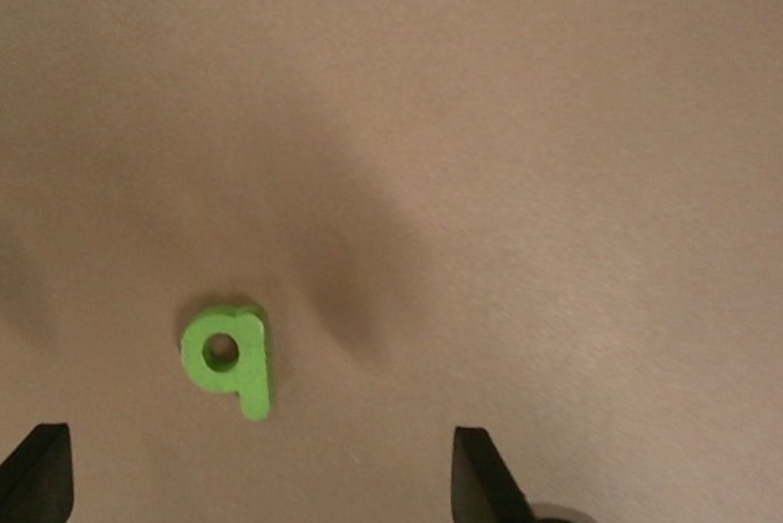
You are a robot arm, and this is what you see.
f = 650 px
The small green letter near (x=242, y=371) — how far ahead of the fingertips along the approach axis? Report lengths in cm. Answer: 2.0 cm
sideways and vertical correction to aim the gripper at the small green letter near (x=242, y=371)? Report lengths in cm. Answer: Left by 0.7 cm, then up by 1.8 cm
